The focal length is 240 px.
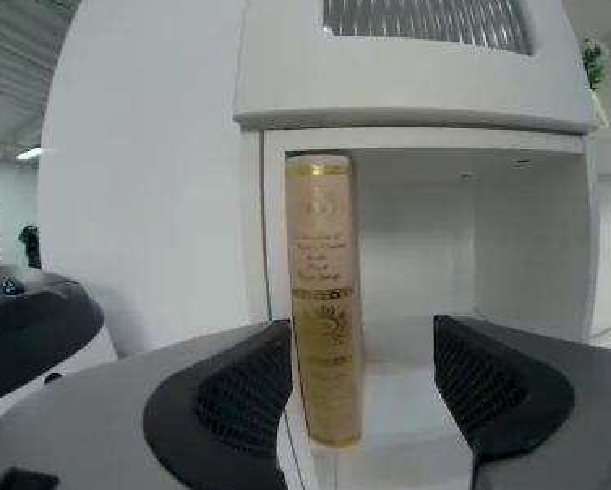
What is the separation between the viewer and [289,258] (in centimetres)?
16.5

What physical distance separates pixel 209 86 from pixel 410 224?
20.69 inches

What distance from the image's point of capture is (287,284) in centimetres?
16.8

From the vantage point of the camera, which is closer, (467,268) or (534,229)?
(534,229)

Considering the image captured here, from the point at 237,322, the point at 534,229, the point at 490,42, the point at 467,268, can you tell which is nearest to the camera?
the point at 490,42

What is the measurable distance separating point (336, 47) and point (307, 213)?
114 mm

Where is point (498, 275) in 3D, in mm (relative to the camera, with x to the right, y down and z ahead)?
(266, 54, 280)

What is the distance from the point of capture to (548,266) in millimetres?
179

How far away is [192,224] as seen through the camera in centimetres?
54.1

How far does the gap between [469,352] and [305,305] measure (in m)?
0.114

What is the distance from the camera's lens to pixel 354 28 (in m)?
0.129

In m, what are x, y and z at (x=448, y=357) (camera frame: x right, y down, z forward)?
(0.050, 0.044, 0.079)

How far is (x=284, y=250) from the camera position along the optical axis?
16.6 centimetres

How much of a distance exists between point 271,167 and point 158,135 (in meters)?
0.544

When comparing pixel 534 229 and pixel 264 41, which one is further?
pixel 534 229

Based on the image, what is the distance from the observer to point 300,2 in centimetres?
12.8

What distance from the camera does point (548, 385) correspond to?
0.031 m

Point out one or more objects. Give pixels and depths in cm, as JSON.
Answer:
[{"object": "book", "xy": [324, 302], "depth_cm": 16.2}]
